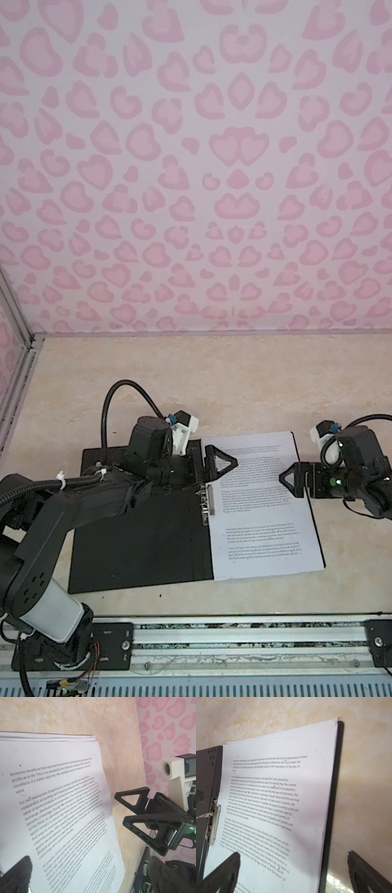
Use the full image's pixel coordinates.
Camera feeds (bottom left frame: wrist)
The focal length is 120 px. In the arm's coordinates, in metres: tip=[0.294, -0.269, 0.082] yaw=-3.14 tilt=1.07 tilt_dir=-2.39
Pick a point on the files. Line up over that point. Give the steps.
Files: pixel (41, 797)
Going straight down, the gripper lands at: (36, 849)
Offset right in the picture ≈ 0.002 m
Offset up in the picture ≈ 0.055 m
Picture right, in the arm's axes = (cos(yaw), sin(yaw)) = (cos(-3.14), sin(-3.14)) = (-1.000, -0.002)
Picture up, in the arm's axes = (-sin(yaw), cos(yaw)) = (0.002, -1.000)
Move = offset right * picture right + offset up * picture up = 0.002 * (-1.000, -0.002) + 0.055 * (0.002, -1.000) = (-0.002, -0.055) m
Target = tip + move = (0.294, -0.269) + (-0.002, -0.055) = (0.292, -0.324) m
Distance to move = sqrt((-0.002)^2 + (-0.055)^2) = 0.055 m
Lined up already (within 0.02 m)? 0.055 >= 0.02, so no
